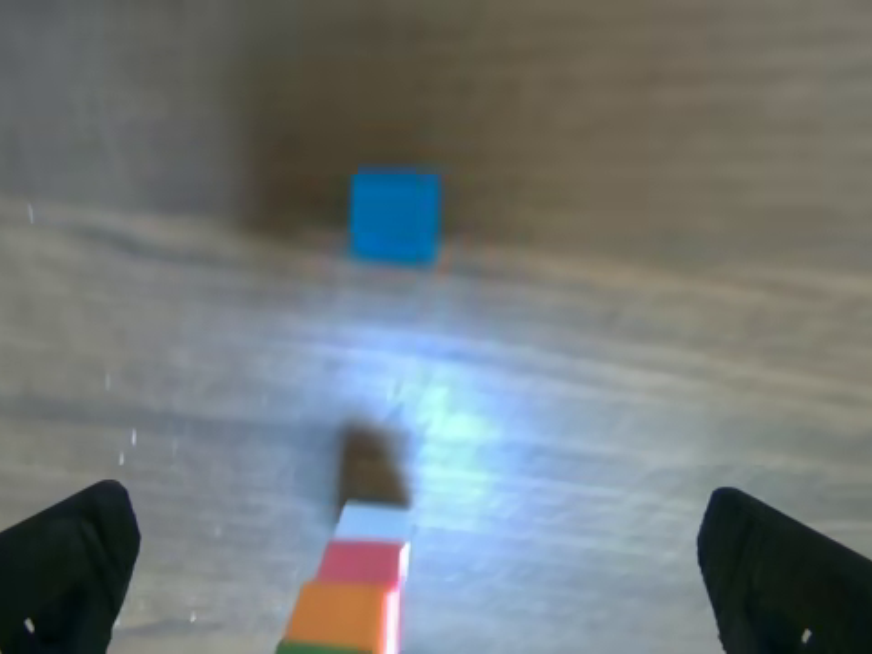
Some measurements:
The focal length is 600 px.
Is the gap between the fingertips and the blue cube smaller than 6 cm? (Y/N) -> N
